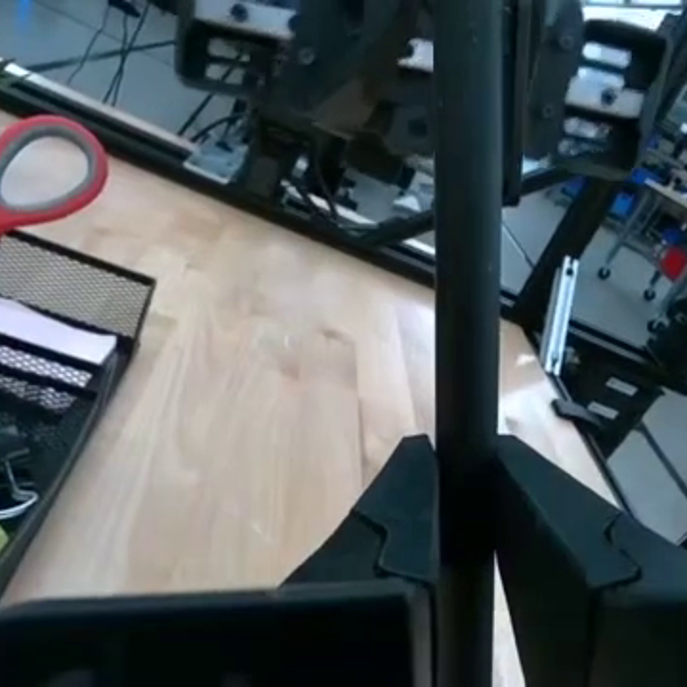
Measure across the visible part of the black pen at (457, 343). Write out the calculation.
Physical size ≈ 1.0 cm
Opposite edges: (435, 343), (499, 343)
Apparent size = 499 - 435 = 64 px
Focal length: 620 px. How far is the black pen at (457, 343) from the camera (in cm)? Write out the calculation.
Distance = focal length · physical size / apparent size = 620 · 1.0 / 64 = 9.7 cm
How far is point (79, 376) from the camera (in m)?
0.30
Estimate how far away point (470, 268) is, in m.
0.09
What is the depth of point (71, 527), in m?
0.26
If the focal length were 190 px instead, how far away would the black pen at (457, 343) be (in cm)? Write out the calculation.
Distance = focal length · physical size / apparent size = 190 · 1.0 / 64 = 3.0 cm
